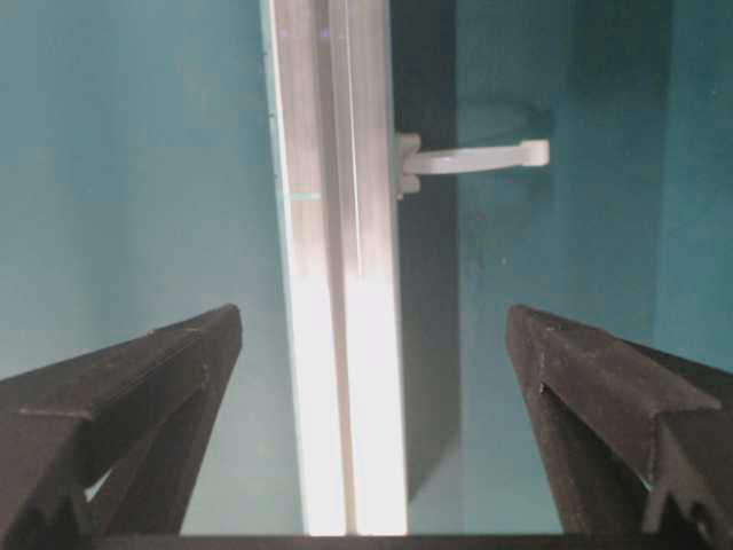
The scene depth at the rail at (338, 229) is 0.20 m.
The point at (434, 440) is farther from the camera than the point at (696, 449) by 0.19 m.
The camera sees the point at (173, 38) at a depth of 0.24 m.
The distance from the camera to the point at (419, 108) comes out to 0.24 m.
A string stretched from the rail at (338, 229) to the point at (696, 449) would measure 0.13 m.
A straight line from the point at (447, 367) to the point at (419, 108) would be 0.09 m long.
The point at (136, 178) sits 0.25 m from the camera.
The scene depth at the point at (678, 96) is 0.24 m.
